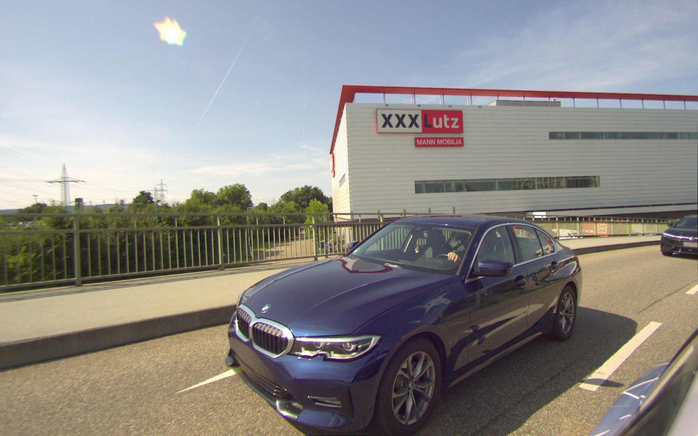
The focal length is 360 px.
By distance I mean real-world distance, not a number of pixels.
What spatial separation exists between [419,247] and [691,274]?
27.8 ft

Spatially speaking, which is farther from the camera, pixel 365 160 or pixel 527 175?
pixel 527 175

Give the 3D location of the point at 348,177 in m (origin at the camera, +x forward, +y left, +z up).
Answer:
(67.86, -0.78, 6.67)

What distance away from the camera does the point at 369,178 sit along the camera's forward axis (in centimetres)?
6871

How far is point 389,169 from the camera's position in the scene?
69.6 metres

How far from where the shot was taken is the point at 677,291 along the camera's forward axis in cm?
693

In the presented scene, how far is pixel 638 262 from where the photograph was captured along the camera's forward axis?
10.8 m

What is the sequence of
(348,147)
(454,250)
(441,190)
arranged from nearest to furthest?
1. (454,250)
2. (348,147)
3. (441,190)

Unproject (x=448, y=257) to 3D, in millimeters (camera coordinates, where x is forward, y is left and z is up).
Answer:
(4700, -1352, -546)

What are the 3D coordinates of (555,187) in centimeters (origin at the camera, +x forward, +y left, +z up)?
(7680, -4497, 537)

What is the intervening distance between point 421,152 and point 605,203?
44.0 meters

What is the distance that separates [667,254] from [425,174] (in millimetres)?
58545

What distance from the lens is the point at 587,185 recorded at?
78235 mm

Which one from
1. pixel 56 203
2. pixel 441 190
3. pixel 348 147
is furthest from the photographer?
pixel 441 190

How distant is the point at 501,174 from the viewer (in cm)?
7428

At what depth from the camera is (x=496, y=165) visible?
74.0 meters

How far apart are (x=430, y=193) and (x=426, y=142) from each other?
9.64 meters

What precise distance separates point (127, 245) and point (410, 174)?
53512 millimetres

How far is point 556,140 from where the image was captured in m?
76.9

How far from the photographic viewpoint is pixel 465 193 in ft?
238

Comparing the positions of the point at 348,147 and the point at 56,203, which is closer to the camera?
the point at 56,203

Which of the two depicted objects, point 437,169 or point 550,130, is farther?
point 550,130

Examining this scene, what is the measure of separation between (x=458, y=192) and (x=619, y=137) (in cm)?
4075
